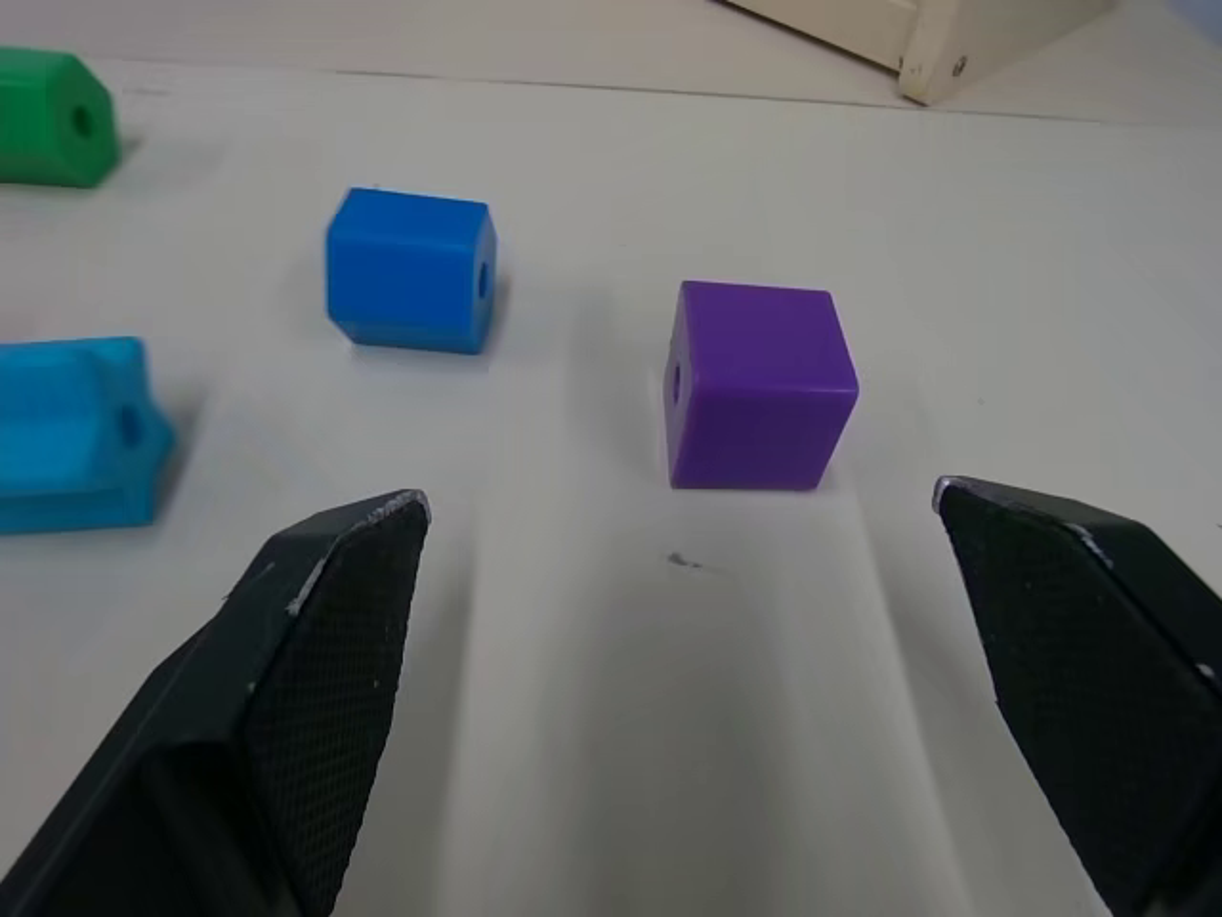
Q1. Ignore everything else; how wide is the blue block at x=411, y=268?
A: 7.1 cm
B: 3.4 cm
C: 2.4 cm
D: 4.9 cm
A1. B

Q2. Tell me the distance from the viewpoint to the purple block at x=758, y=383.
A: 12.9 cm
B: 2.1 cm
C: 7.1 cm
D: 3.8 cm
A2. A

